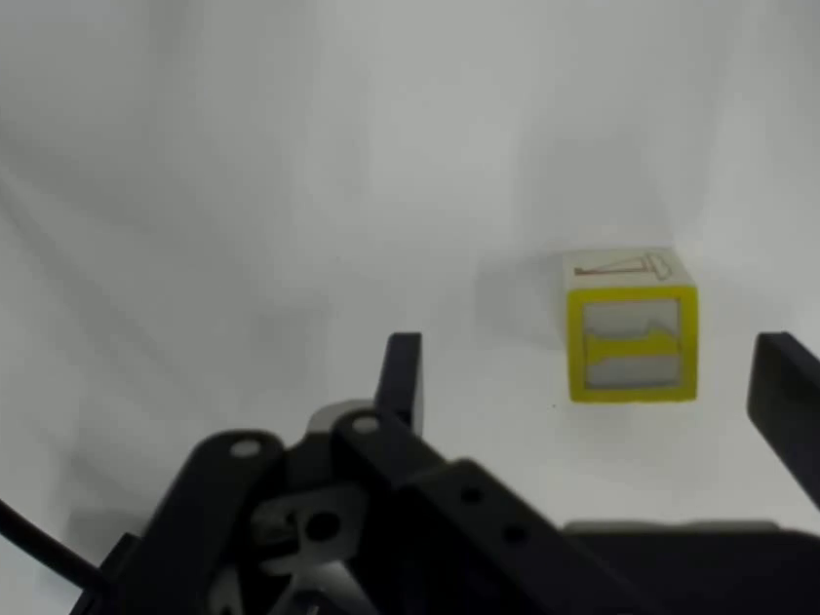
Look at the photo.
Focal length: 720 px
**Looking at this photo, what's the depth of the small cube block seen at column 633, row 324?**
16.7 cm

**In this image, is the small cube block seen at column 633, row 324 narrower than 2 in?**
Yes

